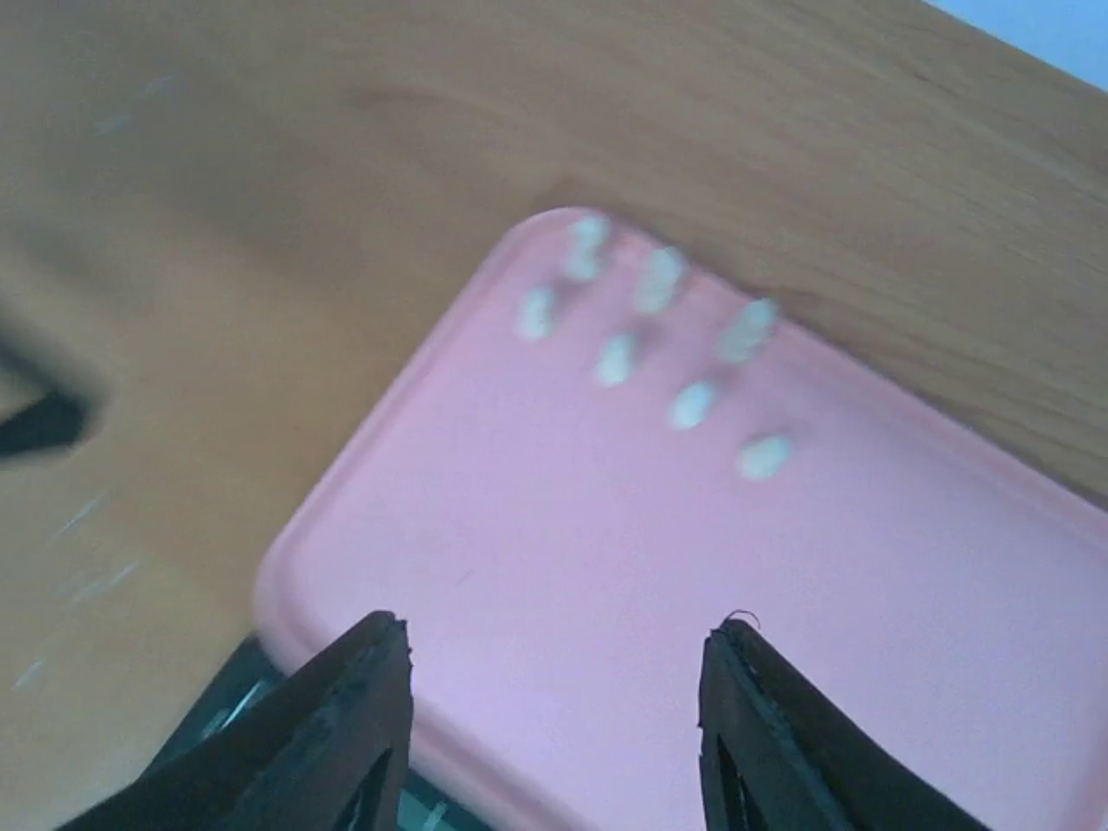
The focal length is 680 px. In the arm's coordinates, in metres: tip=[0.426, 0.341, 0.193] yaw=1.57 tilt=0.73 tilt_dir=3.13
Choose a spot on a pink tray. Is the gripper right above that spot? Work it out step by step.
Pink tray: at (560, 541)
Going straight down, the gripper lands at: (559, 627)
Gap right in the image ~ 0.000 m
Gap up in the image ~ 0.033 m
Image right, in the arm's axes = (cos(yaw), sin(yaw)) = (cos(1.57), sin(1.57)) = (0.001, 1.000)
Image up, in the arm's axes = (-sin(yaw), cos(yaw)) = (-1.000, 0.001)
Move = gap right * image right + gap up * image up = 0.000 * (0.001, 1.000) + 0.033 * (-1.000, 0.001) = (-0.033, 0.000) m
Goal = tip + move = (0.426, 0.341) + (-0.033, 0.000) = (0.393, 0.341) m
Length of the move = sqrt((-0.033)**2 + 0.000**2) = 0.033 m
Lined up (within 0.02 m)? 0.033 >= 0.02, so no
